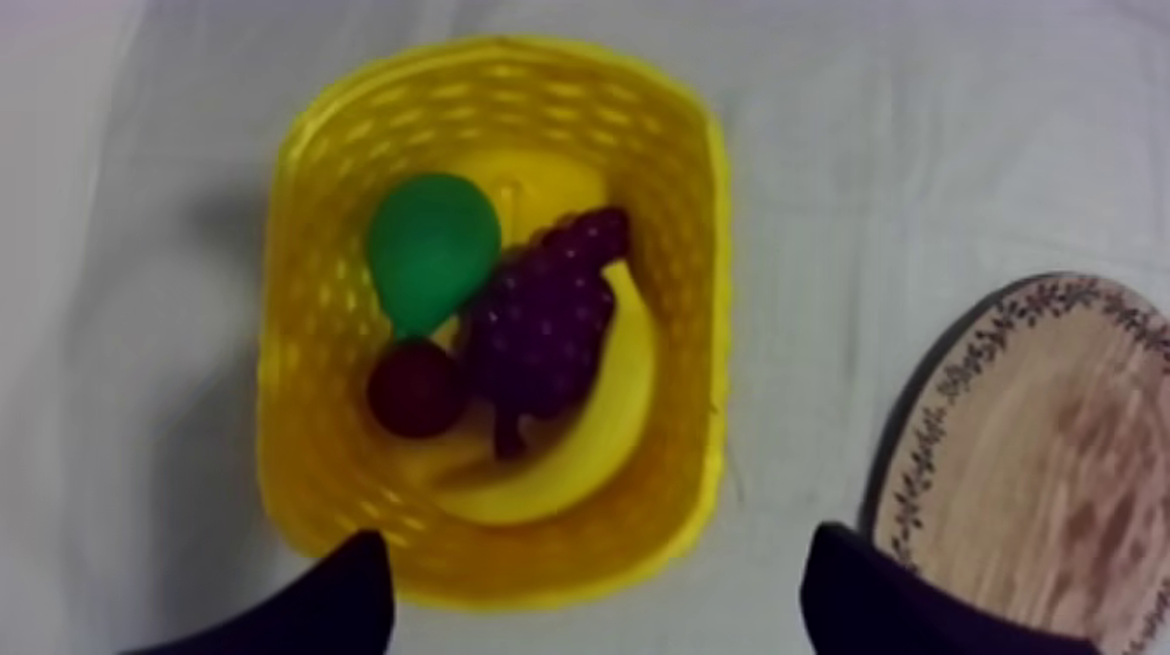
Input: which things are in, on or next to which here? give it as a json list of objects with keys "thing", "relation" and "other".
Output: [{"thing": "banana", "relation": "in", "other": "yellow basket"}, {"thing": "purple grapes", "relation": "in", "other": "yellow basket"}, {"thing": "green pear-shaped object", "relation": "in", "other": "yellow basket"}, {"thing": "dark red round object", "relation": "in", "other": "yellow basket"}, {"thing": "purple grapes", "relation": "next to", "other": "banana"}, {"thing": "yellow basket", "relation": "on", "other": "white cloth"}]
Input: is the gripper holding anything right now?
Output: no, nothing between its fingers
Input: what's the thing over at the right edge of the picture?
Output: it's a round wooden board with a dark leafy pattern around its rim.
Input: Please work out how wide the red fruit @ column 413, row 387 is. Reply in plain English.
Output: Around 49 millimetres, I'd say.
